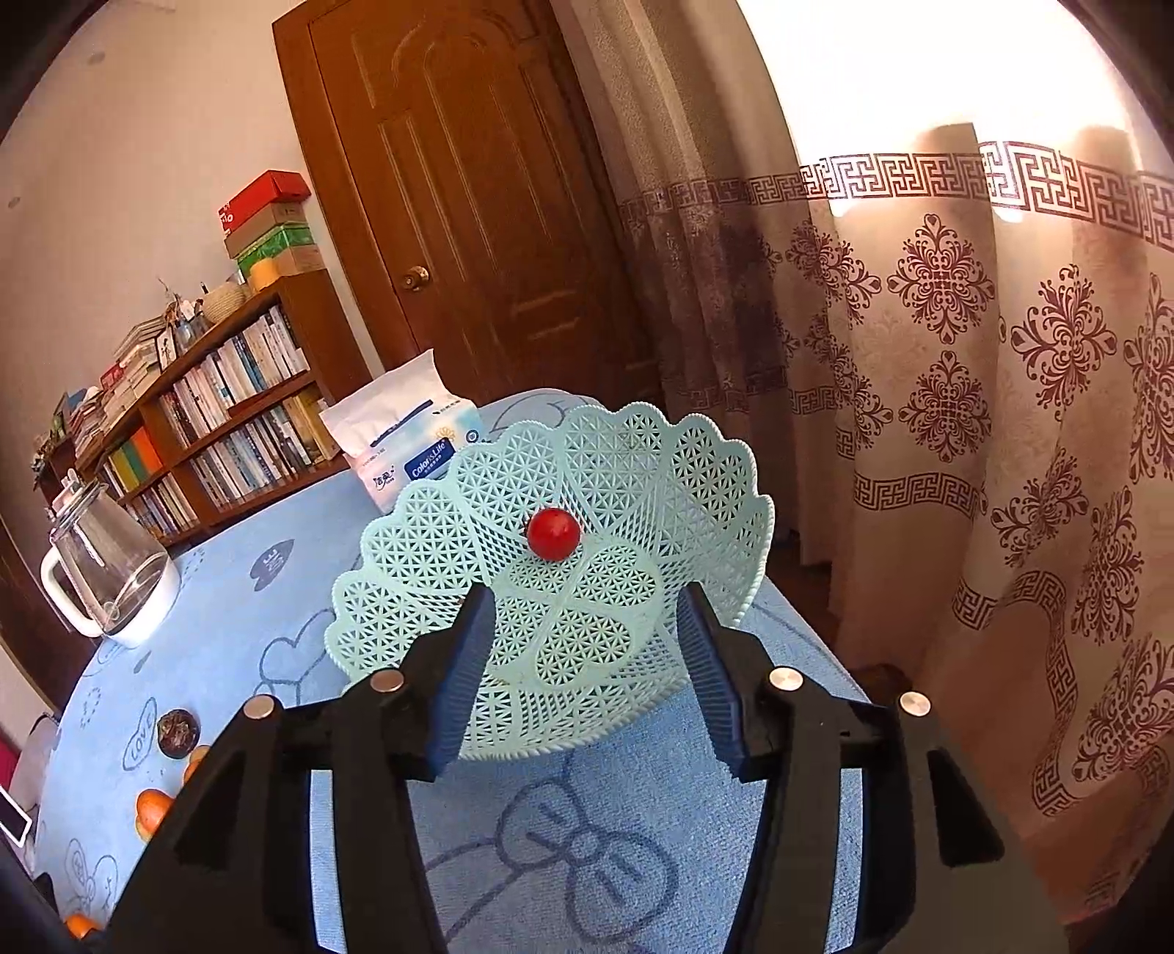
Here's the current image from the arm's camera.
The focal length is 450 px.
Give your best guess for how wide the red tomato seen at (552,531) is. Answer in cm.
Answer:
Looks like 3.0 centimeters.
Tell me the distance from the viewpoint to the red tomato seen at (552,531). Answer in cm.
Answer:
The depth is 25.1 centimeters.
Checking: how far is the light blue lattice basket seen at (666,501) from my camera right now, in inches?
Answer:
Maybe 9.5 inches.
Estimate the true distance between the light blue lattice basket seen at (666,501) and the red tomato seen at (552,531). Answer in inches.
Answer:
Roughly 2.6 inches.
